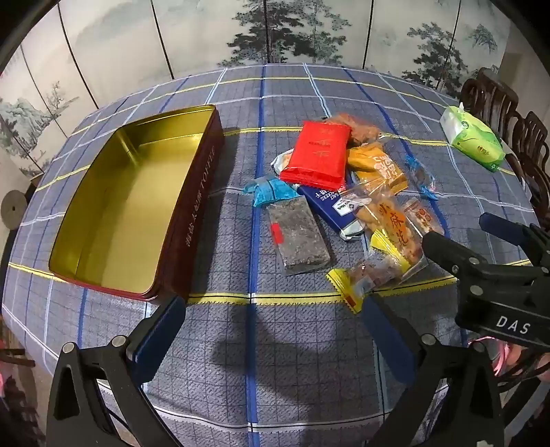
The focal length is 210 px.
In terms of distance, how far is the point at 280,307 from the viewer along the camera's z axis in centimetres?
15.9

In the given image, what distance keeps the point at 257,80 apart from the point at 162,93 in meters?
0.25

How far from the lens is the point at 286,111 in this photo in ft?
0.94

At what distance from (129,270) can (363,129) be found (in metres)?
0.31

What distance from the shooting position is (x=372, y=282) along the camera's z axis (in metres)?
0.14

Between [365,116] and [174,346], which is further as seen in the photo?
[365,116]

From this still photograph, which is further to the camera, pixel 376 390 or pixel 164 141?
pixel 164 141

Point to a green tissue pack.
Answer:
(473, 138)

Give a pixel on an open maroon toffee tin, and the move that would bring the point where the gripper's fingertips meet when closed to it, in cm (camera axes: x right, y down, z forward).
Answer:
(193, 220), offset (-7.1, -4.7, 4.7)

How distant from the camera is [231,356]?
0.14 m

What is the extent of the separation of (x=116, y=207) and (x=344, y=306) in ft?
0.93

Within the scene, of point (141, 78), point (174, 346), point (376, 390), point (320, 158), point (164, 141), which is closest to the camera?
point (376, 390)

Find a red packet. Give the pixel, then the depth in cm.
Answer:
(318,153), 19.9 cm

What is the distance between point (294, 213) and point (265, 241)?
0.04 meters

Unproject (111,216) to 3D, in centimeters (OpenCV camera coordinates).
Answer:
(-20.8, -2.3, 21.2)

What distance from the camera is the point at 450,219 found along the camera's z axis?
0.19 meters

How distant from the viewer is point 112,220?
8.20 inches

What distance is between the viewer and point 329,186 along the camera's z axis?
0.613ft

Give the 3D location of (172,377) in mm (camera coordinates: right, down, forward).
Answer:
(-84, 118, 130)

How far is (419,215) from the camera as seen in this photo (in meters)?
0.17
